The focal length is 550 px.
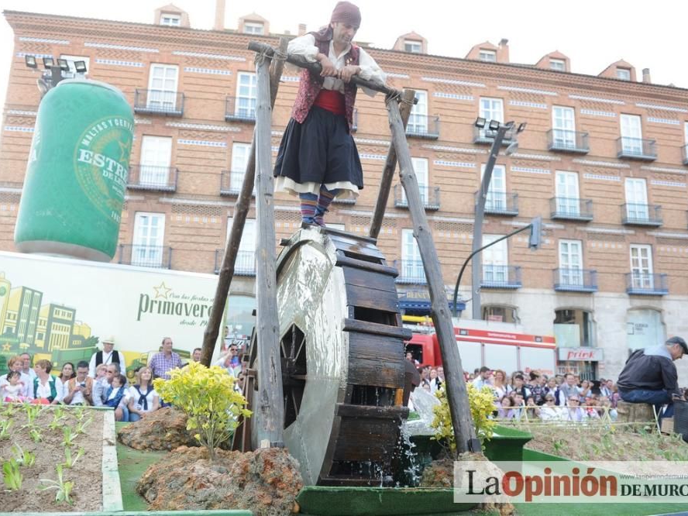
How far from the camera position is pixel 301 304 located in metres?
3.82

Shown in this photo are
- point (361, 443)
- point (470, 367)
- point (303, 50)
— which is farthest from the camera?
point (470, 367)

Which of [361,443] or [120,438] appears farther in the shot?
[120,438]

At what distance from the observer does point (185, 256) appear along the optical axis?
2458cm

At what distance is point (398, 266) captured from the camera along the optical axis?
25965 millimetres

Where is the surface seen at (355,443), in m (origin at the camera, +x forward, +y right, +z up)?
(2.95, 0.06, -0.99)

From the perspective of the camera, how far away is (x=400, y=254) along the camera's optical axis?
26.2 m

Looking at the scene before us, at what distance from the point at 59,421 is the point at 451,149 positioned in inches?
1023

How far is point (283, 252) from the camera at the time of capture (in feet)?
14.0

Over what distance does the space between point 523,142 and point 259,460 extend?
2846 cm

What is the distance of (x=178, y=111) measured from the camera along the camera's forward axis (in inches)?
996

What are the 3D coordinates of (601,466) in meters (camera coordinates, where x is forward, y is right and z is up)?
(4.54, 2.09, -1.70)

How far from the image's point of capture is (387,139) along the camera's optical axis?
2716 cm

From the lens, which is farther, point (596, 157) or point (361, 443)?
point (596, 157)

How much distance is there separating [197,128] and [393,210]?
10042 millimetres

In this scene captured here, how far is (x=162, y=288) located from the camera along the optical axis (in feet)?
35.6

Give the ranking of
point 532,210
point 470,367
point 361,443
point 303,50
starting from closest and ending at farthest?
point 361,443, point 303,50, point 470,367, point 532,210

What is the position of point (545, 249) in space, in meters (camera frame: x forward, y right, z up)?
(27.53, 9.97, 0.40)

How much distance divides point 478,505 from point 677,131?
34163 mm

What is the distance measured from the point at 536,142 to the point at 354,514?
28.7 metres

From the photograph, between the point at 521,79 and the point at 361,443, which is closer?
the point at 361,443

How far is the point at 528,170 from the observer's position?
28273mm

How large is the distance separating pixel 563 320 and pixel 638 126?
38.7 feet
